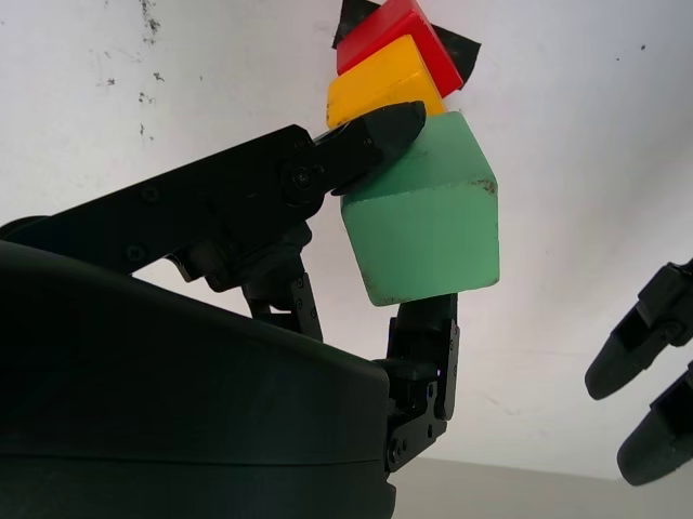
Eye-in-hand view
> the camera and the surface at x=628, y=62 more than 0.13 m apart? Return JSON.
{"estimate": true}
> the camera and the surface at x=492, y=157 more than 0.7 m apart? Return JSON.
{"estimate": false}
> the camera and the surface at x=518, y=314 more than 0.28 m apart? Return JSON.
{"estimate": true}
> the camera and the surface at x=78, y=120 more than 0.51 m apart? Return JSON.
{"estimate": false}
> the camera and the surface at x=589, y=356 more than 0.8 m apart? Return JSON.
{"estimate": false}
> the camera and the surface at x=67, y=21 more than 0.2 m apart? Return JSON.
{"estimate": true}
